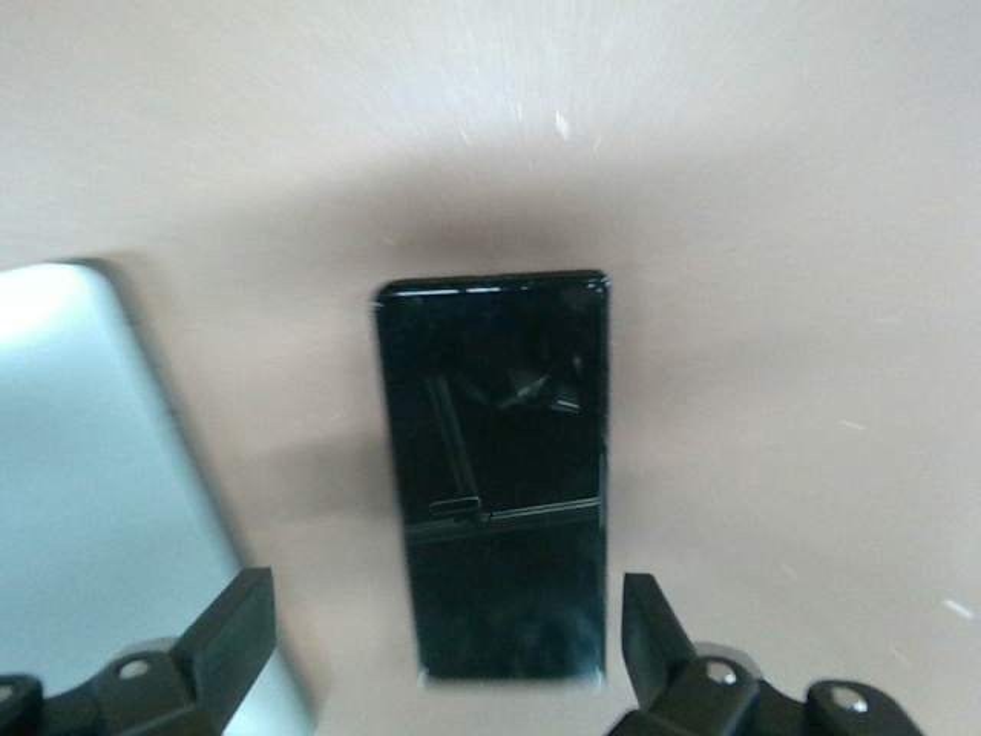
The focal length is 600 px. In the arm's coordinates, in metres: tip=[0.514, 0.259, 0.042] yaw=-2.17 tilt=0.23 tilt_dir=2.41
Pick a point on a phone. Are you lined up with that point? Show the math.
Phone: pixel (492, 466)
Spot straight below the gripper: (462, 523)
Offset right in the image ≈ 0.010 m
Offset up in the image ≈ 0.021 m
Image right, in the arm's axes = (cos(yaw), sin(yaw)) = (cos(-2.17), sin(-2.17)) = (-0.564, -0.826)
Image up, in the arm's axes = (-sin(yaw), cos(yaw)) = (0.826, -0.564)
Move = offset right · image right + offset up · image up = 0.010 · (-0.564, -0.826) + 0.021 · (0.826, -0.564) = (0.012, -0.020) m
Target = tip + move = (0.514, 0.259) + (0.012, -0.020) = (0.526, 0.239) m
Distance to move = √(0.012² + (-0.020)²) = 0.023 m
Lined up (within 0.02 m)? 0.023 ≥ 0.02, so no
